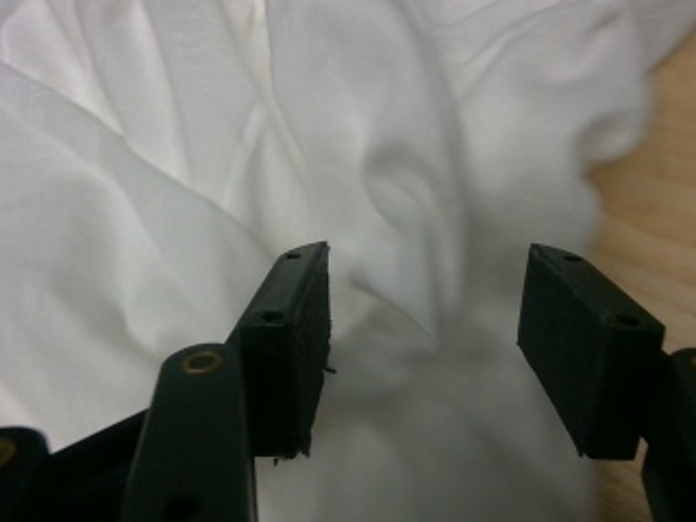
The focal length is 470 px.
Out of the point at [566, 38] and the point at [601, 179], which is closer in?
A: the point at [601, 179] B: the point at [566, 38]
A
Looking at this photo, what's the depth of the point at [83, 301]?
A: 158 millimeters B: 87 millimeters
A
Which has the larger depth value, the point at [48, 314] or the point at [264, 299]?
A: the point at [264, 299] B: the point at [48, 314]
B
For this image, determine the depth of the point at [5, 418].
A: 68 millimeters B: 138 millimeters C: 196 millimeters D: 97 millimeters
B
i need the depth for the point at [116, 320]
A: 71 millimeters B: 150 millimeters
B
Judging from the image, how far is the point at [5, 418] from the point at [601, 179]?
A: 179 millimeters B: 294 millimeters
A
